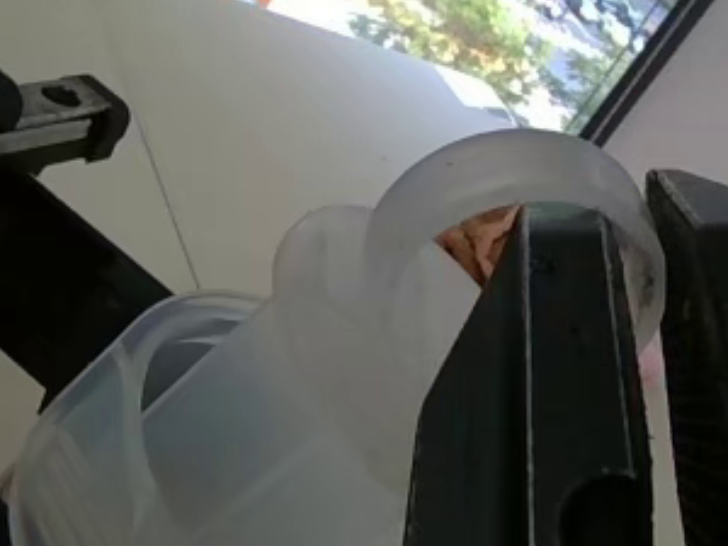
How far from the camera would you say point 438,430 is? (in centimetres)

6.8 cm

For this image, determine the depth of point 695,207. (in centimetres)

8.2 cm

Compute the depth of point 59,122 in camera coordinates. (in centimetres)

16.1 cm

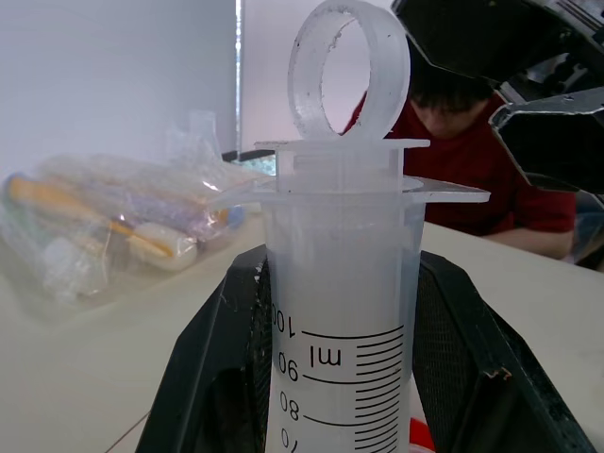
How far from the camera would you say point 360,208 is? (in centimetres)

7.3 cm

For this image, determine the depth of point 163,209. (in centimetres)

42.5 cm

Compute the depth of point 418,346 in camera coordinates. (in centimetres)

8.3 cm

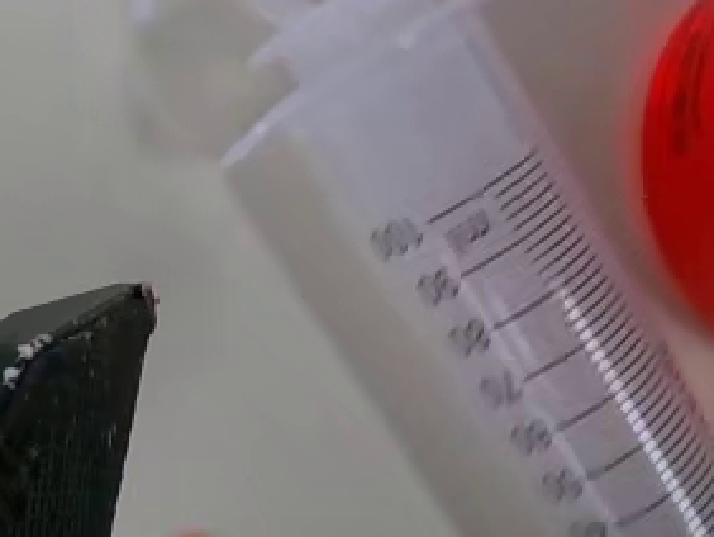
How far from the camera would you say point 69,84 is? (in centimetres)

16.0 cm

For this image, determine the depth of point 654,82. (in centimetres)

18.6 cm

Compute the depth of point 84,219 in camera coordinates. (in centimetres)

16.1 cm

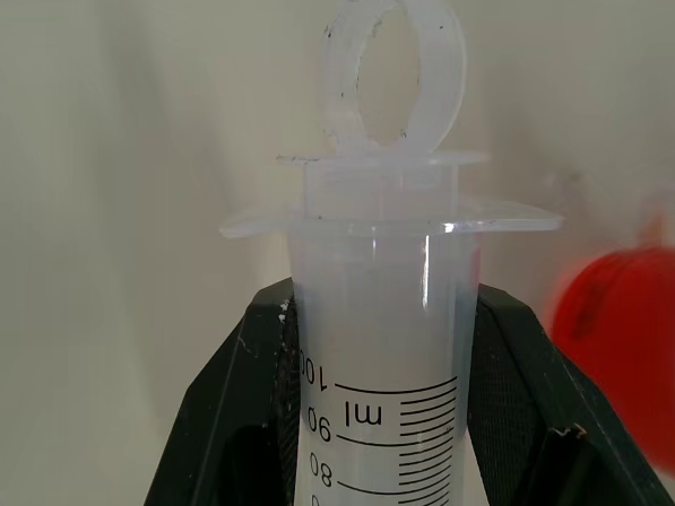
How far from the camera would you say point 564,167 is? (in centimetres)

17.4 cm

For this image, determine the depth of point 436,111. (in centimetres)

7.5 cm

Compute the depth of point 369,429 in camera coordinates. (in centimetres)

8.0 cm

